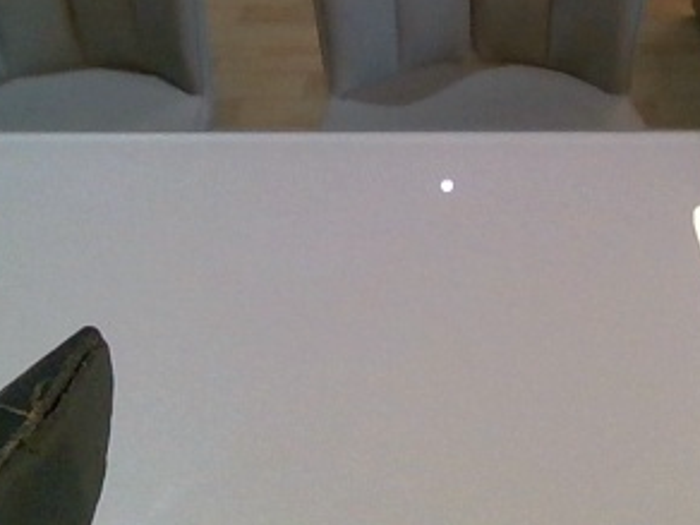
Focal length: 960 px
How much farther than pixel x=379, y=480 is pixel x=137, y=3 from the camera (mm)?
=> 728
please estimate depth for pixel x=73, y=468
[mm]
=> 94
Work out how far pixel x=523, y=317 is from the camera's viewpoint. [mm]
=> 613
